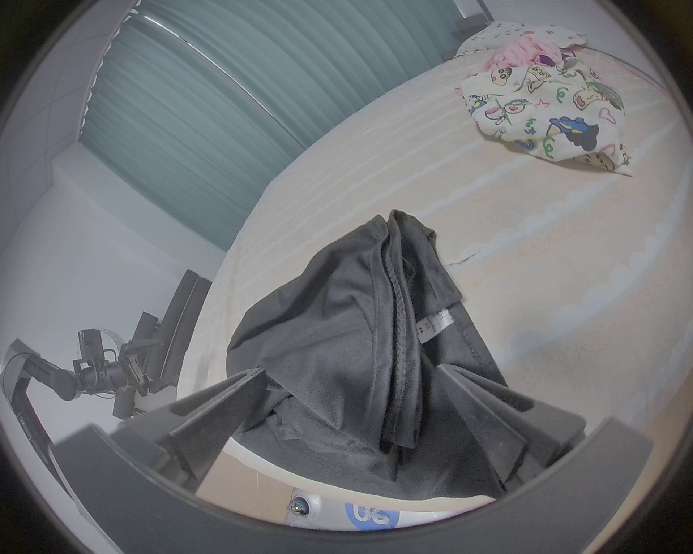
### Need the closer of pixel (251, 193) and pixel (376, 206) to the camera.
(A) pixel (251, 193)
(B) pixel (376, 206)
(B) pixel (376, 206)

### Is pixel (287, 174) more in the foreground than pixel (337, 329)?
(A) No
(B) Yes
(A) No

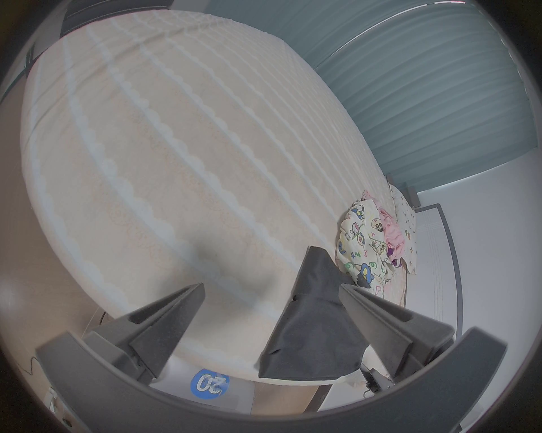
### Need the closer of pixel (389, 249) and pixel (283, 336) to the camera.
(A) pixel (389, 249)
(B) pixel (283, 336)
(B) pixel (283, 336)

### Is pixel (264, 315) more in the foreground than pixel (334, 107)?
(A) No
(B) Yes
(B) Yes

